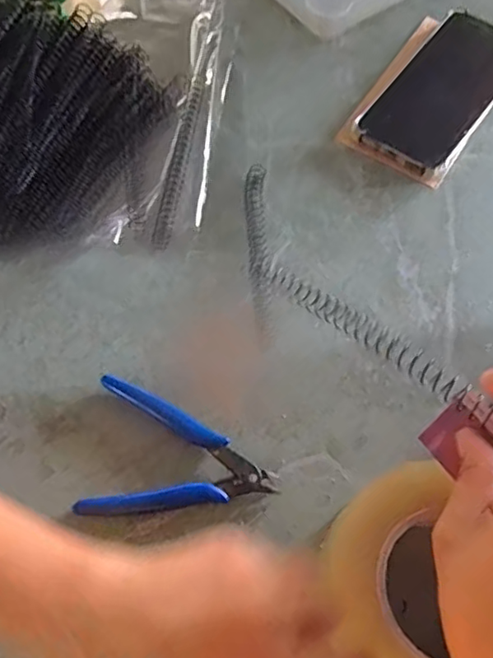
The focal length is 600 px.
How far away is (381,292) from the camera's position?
16.87 inches

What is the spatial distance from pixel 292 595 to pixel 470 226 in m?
0.33

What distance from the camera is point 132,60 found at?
1.606ft

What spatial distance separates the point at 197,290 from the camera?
0.43 metres

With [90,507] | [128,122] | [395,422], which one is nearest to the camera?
[90,507]

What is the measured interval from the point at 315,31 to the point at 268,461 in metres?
0.38

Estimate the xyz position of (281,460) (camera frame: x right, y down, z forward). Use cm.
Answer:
(2.2, 8.4, 37.3)

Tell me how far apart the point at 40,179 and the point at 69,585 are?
0.29 meters

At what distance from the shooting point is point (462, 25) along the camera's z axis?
0.53 meters

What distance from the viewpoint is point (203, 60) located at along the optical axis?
1.734ft

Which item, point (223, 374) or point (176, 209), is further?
point (176, 209)

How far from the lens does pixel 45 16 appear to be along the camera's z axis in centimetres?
47.8

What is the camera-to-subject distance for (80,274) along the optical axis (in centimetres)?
42.9

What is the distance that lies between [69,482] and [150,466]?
51 millimetres

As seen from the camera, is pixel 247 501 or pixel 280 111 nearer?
pixel 247 501

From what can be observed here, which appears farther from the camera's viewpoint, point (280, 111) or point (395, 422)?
point (280, 111)

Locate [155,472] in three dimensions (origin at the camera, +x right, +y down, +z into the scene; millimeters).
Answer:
(-58, 90, 369)

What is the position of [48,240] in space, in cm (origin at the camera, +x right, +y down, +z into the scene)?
(-14.5, -6.5, 43.9)

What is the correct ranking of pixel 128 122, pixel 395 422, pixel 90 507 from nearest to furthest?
1. pixel 90 507
2. pixel 395 422
3. pixel 128 122

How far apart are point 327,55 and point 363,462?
363 mm

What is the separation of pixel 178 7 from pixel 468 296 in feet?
1.22

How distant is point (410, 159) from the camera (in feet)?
1.56

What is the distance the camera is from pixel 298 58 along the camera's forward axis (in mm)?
539
